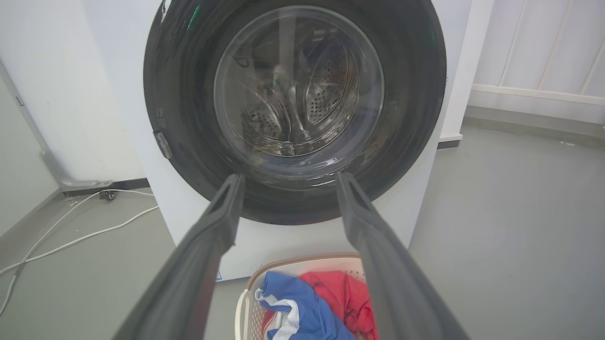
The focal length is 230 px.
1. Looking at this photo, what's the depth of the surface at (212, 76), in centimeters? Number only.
38.0
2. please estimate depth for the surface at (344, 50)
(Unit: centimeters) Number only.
40.4
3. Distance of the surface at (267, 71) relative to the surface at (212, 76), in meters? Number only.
0.095
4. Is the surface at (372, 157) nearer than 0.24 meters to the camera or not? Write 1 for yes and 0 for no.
0
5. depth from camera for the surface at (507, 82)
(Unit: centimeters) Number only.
151.3
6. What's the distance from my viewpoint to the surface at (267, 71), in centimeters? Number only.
41.3
